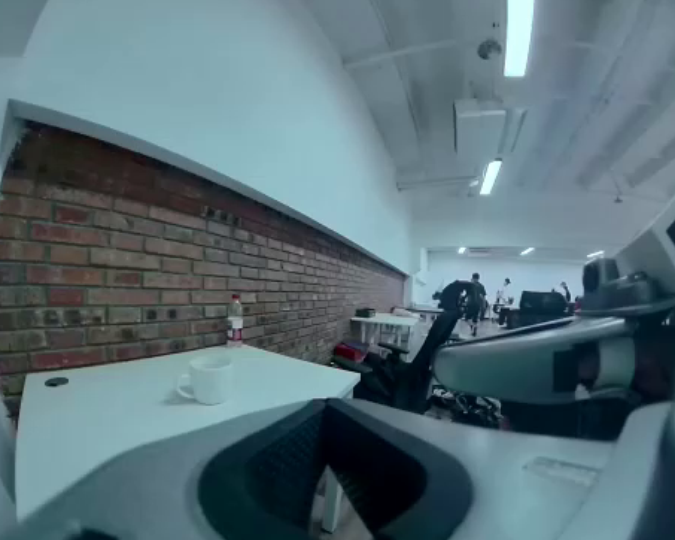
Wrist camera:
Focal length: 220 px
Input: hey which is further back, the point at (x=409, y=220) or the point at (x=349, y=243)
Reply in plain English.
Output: The point at (x=409, y=220) is deeper.
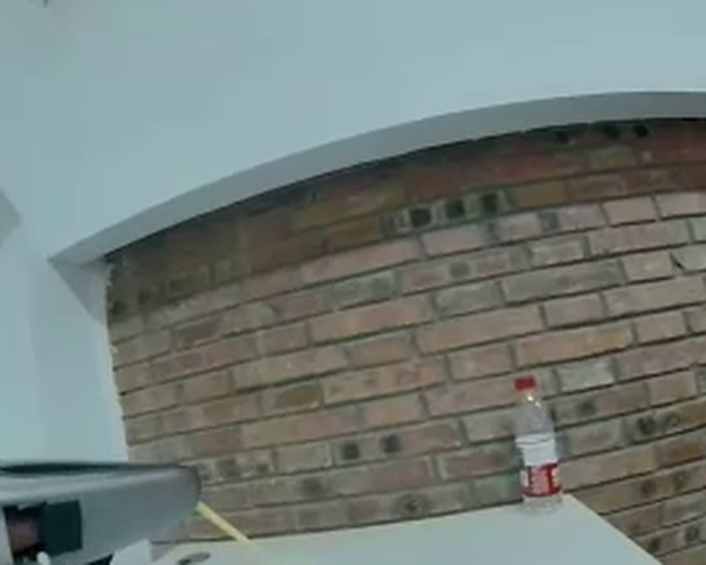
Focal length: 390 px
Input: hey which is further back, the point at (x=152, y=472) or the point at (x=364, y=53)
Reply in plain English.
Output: The point at (x=364, y=53) is deeper.
